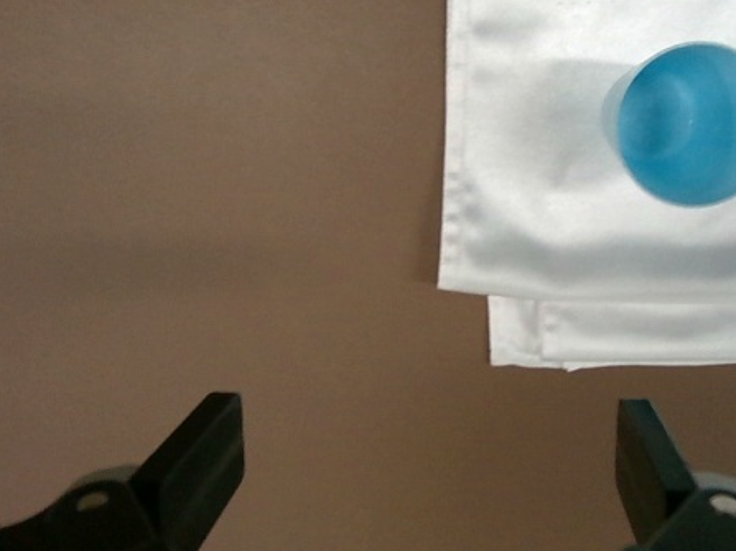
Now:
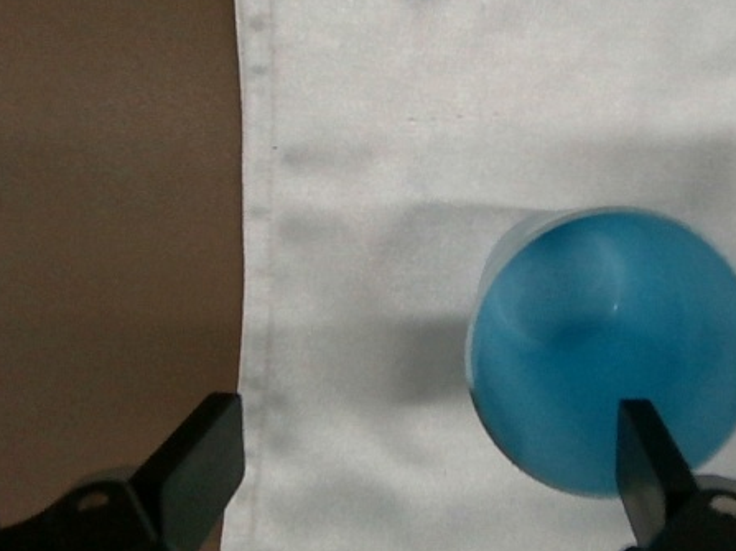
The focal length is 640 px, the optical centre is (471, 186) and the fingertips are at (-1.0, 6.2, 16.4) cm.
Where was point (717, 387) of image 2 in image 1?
out of view
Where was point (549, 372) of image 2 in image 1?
[646, 165]
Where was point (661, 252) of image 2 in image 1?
[720, 77]
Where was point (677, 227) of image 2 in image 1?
[732, 55]
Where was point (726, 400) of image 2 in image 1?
out of view
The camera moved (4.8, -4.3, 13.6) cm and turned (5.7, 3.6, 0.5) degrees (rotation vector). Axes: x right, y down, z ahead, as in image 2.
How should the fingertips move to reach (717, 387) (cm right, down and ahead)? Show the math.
Same point in image 1: out of view, so can't triangulate
Estimated depth ≈ 17.4 cm
Right of the camera = (x - centre x) * depth / focal length = (717 - 471) * 17.4 / 640 = 6.7 cm
Down from the camera = (y - centre y) * depth / focal length = (387 - 186) * 17.4 / 640 = 5.5 cm
From the fingertips = (right, down, depth) - fingertips = (6.7, 5.5, 17.4) - (-1.0, 6.2, 16.4) = (7.7, -0.7, 1.0) cm
Is that point where the fingertips would close? no
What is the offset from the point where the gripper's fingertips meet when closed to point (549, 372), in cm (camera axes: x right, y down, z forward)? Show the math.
Same point in image 1: (646, 165)
Lens distortion: small
With the camera's turn undone = (646, 165) rotated by (-5.7, -3.6, -0.5) degrees = (604, 227)
Shift in y = 227 - 372 = -145 px
Pixels from centre = 227 - 186 = 41 px
Depth = (focal length * move down - pixels from centre * move ahead) / shift = (640 * (-4.3) - 41 * 13.6) / (-145) = (-2752 - 557.6) / (-145) = -3309.6 / (-145) = 22.8 cm
Right of the camera = (x - centre x) * depth / focal length = (549 - 471) * 22.8 / 640 = 2.8 cm
Down from the camera = (y - centre y) * depth / focal length = (372 - 186) * 22.8 / 640 = 6.6 cm
From the fingertips = (right, down, depth) - fingertips = (2.8, 6.6, 22.8) - (-1.0, 6.2, 16.4) = (3.8, 0.4, 6.4) cm
Is that point where the fingertips would close? no
